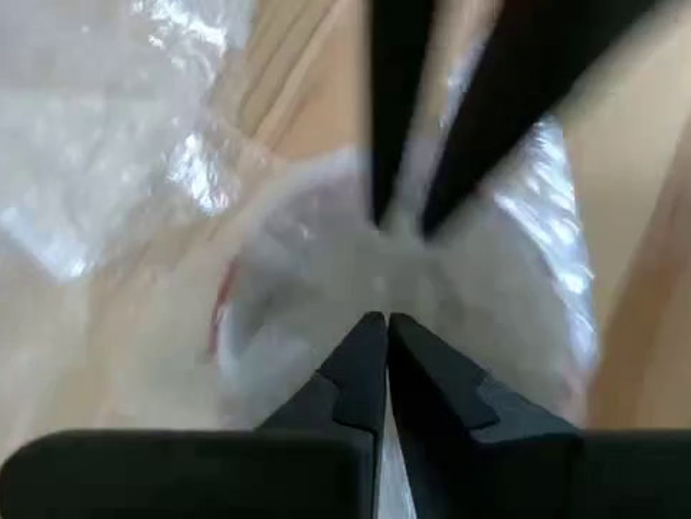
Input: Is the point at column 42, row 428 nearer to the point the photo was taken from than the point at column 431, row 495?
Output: No.
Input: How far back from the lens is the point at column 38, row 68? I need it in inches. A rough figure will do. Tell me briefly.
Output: Roughly 7 inches from the viewpoint.
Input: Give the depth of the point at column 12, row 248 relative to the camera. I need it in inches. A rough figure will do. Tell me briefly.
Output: Approximately 7 inches.
